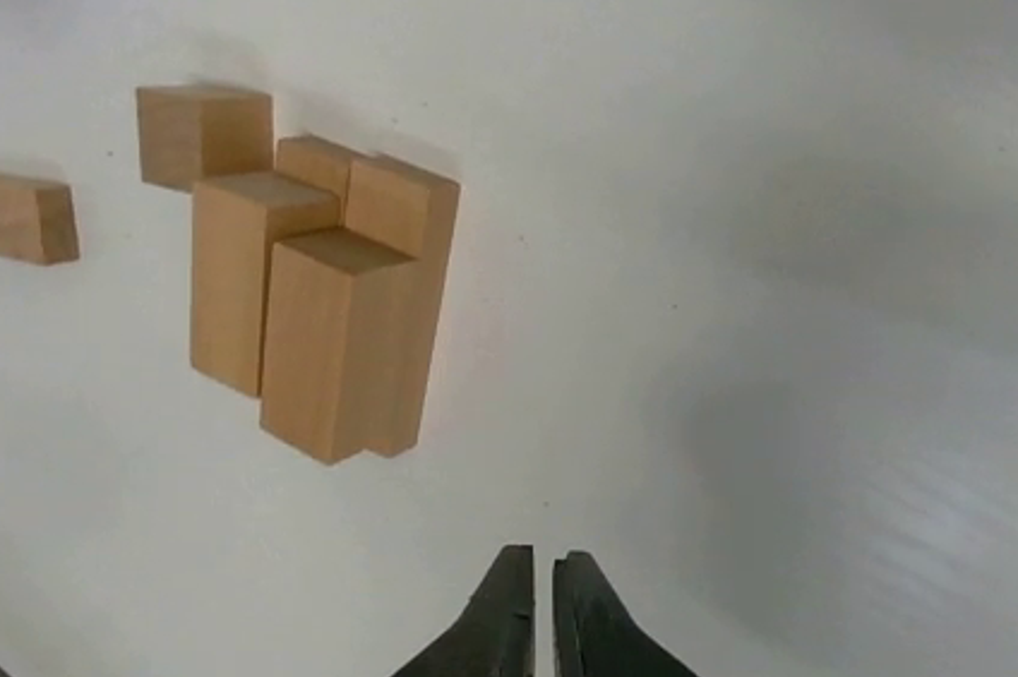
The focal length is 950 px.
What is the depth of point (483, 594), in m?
0.119
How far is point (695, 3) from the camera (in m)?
0.190
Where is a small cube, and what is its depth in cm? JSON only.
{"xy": [198, 130], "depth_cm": 23.7}
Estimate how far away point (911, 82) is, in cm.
17.4
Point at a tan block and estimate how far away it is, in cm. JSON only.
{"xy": [342, 289], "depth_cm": 21.1}
